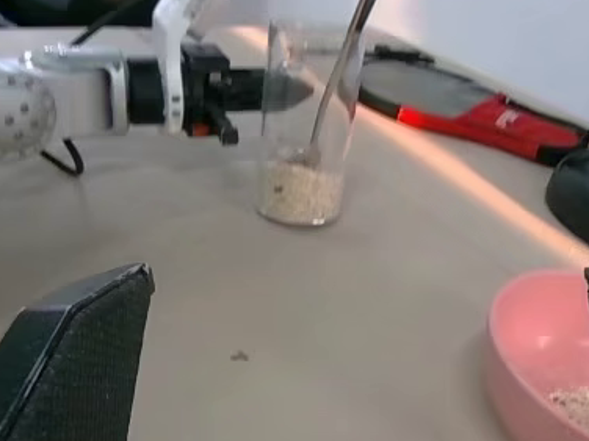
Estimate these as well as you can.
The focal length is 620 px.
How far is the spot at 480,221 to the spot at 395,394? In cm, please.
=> about 22.5 cm
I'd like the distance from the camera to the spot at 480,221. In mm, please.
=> about 486 mm
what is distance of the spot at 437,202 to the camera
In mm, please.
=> about 504 mm
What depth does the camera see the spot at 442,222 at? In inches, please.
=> about 18.7 in
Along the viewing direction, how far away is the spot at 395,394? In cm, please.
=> about 30.2 cm
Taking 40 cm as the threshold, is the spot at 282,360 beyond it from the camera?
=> no
